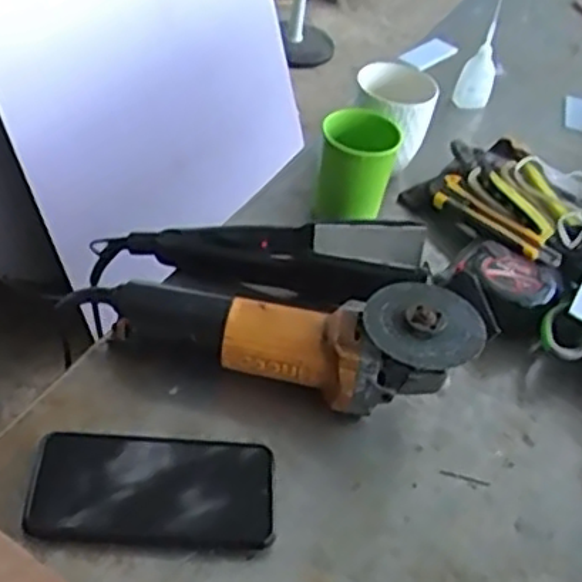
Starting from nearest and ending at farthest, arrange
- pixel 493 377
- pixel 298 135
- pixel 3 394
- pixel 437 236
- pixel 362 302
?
pixel 362 302 → pixel 493 377 → pixel 437 236 → pixel 3 394 → pixel 298 135

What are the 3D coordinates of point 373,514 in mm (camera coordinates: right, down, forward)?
(58, 159, 595)

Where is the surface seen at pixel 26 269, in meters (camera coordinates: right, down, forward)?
(-0.453, -0.036, 1.374)

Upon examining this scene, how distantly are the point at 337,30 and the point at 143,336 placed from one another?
2.12 meters

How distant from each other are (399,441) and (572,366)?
16.9 cm

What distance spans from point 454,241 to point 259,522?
374 mm

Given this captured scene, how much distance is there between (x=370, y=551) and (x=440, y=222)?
0.36m

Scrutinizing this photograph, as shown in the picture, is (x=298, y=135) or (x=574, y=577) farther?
(x=298, y=135)

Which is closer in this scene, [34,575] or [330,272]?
[34,575]

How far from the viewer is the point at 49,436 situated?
23.07 inches

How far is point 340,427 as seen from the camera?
649 millimetres

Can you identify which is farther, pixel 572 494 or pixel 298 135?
pixel 298 135

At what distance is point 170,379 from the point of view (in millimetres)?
637

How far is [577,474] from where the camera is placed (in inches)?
25.18

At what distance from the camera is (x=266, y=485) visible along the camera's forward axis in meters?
0.58

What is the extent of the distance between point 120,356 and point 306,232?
0.20 meters

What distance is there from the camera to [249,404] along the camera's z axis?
0.64 m

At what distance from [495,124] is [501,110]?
21mm

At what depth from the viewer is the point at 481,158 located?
849mm

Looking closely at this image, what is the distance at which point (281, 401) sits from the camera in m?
0.65

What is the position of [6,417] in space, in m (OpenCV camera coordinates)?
(-0.518, 0.231, 1.478)

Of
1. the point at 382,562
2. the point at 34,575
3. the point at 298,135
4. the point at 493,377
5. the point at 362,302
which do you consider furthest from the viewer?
the point at 298,135

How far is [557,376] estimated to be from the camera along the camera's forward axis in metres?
0.70
